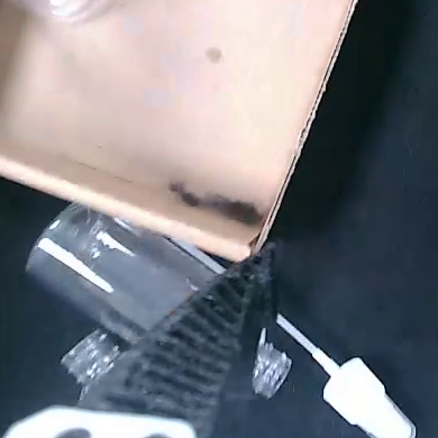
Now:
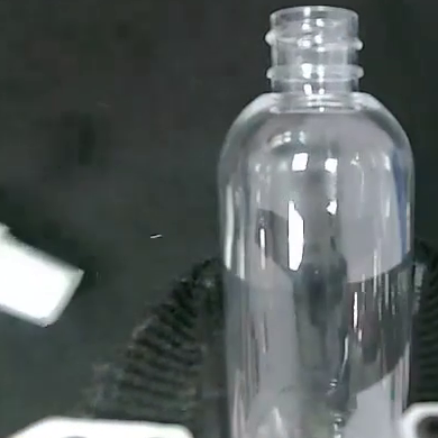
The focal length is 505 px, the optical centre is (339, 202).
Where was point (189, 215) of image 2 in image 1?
out of view
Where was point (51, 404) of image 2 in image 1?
out of view
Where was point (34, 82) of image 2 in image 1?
[424, 300]
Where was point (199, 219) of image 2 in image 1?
out of view
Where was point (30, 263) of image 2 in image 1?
[393, 416]
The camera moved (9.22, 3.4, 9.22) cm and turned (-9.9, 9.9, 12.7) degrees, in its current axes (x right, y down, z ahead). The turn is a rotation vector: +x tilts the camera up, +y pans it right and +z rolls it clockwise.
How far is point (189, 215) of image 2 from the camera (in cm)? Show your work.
In image 1: out of view, so can't triangulate
Depth ≈ 16.4 cm
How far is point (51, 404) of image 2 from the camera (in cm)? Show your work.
In image 1: out of view, so can't triangulate
Depth ≈ 16.3 cm
